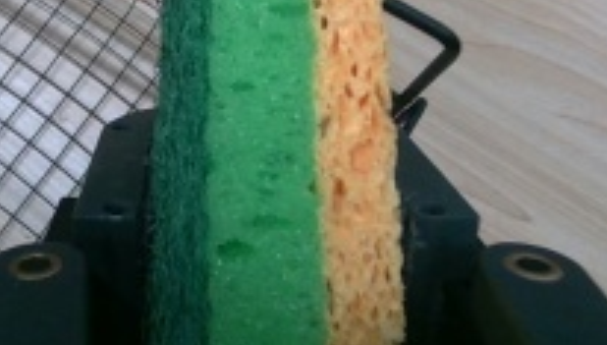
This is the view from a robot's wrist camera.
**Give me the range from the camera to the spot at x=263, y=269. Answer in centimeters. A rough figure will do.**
7 centimeters.

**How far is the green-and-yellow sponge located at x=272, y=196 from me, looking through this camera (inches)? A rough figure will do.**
3 inches.

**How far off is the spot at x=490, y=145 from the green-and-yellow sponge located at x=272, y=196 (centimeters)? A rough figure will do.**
22 centimeters.

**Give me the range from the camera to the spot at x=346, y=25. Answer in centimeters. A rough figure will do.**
7 centimeters.

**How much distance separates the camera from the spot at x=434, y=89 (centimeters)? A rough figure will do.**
28 centimeters.

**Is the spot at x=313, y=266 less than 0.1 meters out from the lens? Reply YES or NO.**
YES.

